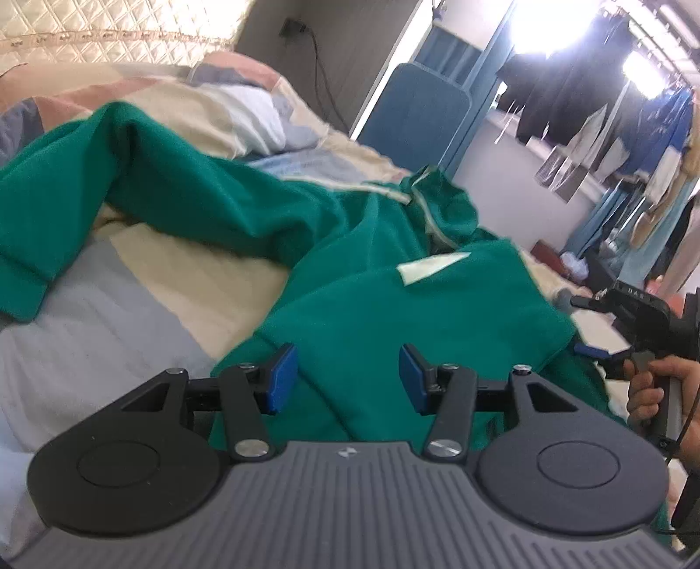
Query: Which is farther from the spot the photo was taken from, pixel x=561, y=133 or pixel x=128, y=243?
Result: pixel x=561, y=133
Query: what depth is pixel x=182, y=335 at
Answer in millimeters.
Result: 230
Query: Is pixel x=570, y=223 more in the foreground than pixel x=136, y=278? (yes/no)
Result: no
